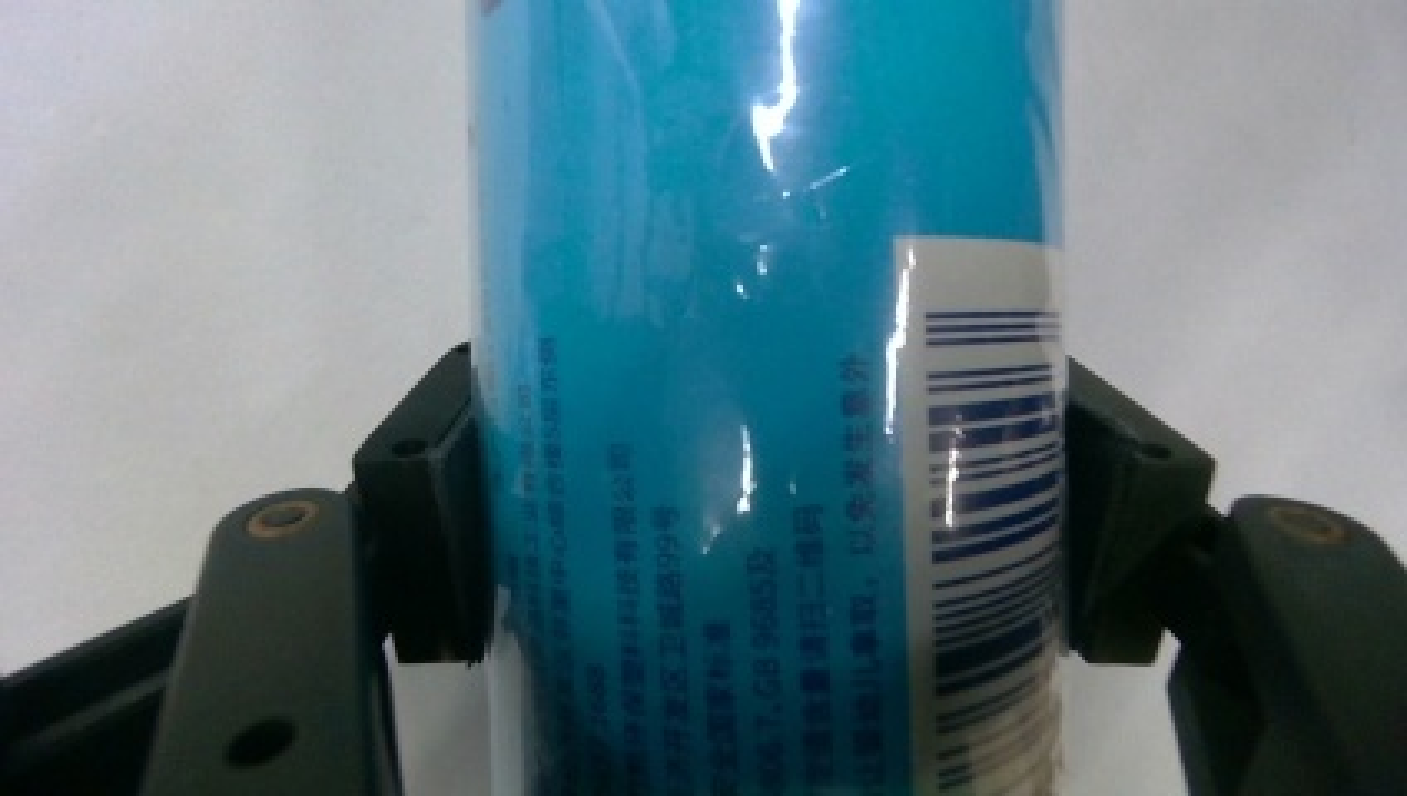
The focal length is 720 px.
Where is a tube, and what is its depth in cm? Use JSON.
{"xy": [731, 383], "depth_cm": 6.4}
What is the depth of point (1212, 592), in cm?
7.0
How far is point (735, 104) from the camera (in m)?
0.063
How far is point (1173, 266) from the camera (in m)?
0.114
